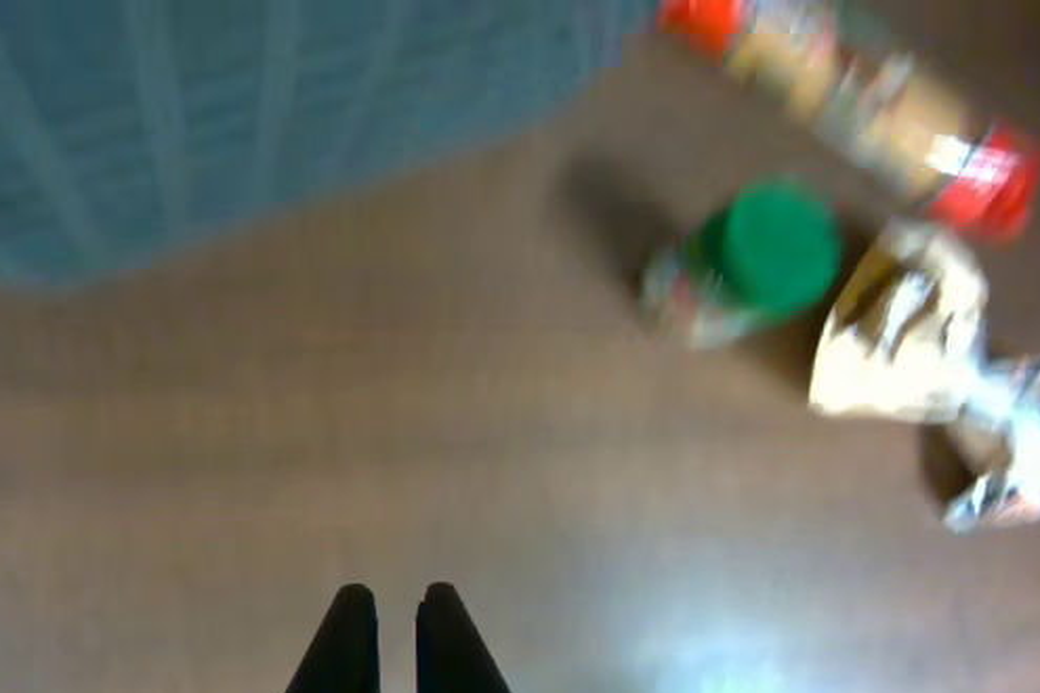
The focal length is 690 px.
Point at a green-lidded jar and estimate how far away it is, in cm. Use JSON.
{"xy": [749, 271], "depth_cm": 33.8}
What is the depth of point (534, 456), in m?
0.38
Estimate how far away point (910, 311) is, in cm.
41.6
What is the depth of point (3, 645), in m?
0.30
